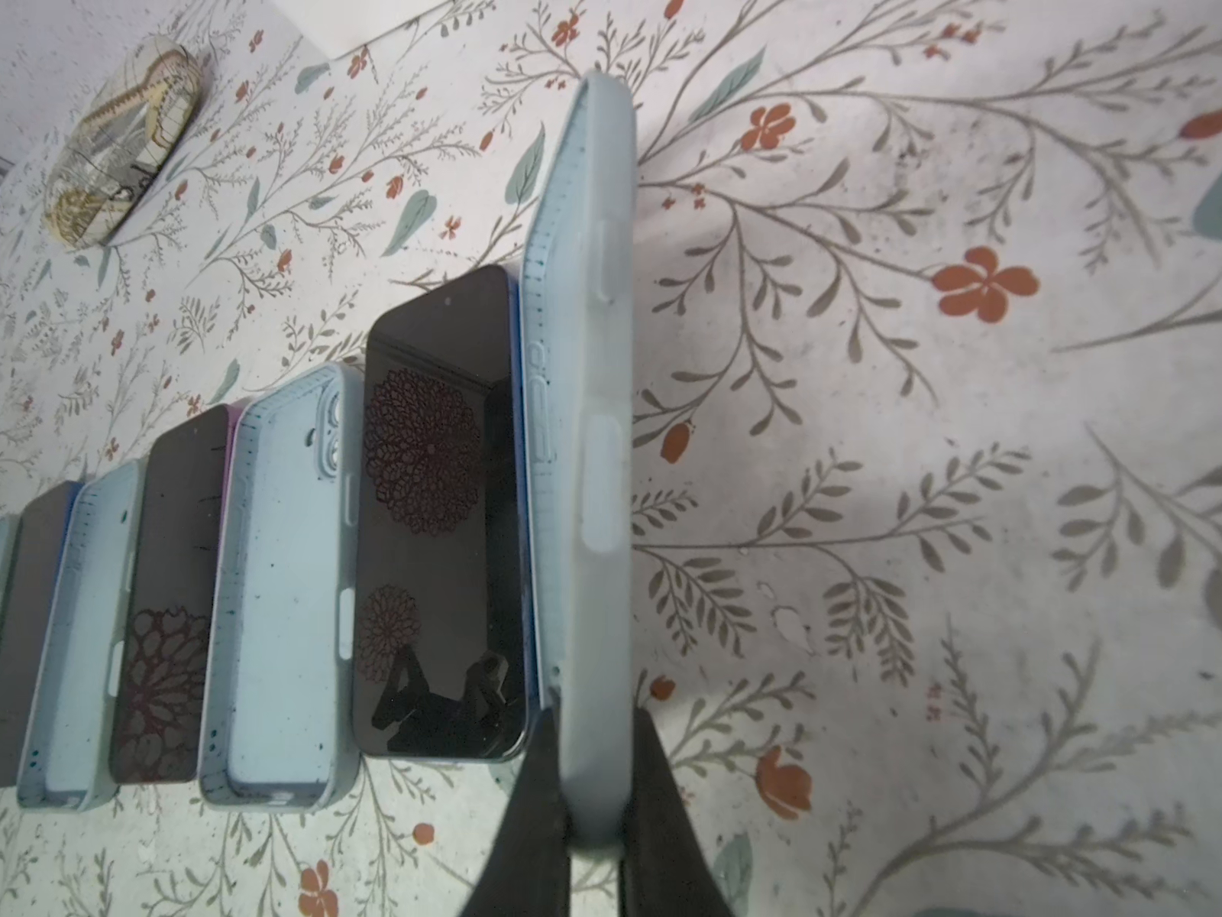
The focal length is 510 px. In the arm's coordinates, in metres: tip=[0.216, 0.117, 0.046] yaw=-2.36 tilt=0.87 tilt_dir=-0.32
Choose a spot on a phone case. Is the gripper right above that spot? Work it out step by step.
Phone case: at (279, 756)
Going straight down, the gripper lands at: (669, 701)
Error right in the image ≈ -0.147 m
Error up in the image ≈ -0.026 m
Image right, in the arm's axes = (cos(yaw), sin(yaw)) = (cos(-2.36), sin(-2.36)) = (-0.710, -0.704)
Image up, in the arm's axes = (-sin(yaw), cos(yaw)) = (0.704, -0.710)
Move = error right × image right + error up × image up = -0.147 × (-0.710, -0.704) + (-0.026) × (0.704, -0.710) = (0.086, 0.122) m
New position = tip + move = (0.216, 0.117) + (0.086, 0.122) = (0.302, 0.239) m
Distance to move = √(0.086² + 0.122²) = 0.149 m
Lined up (within 0.02 m)? 0.149 ≥ 0.02, so no
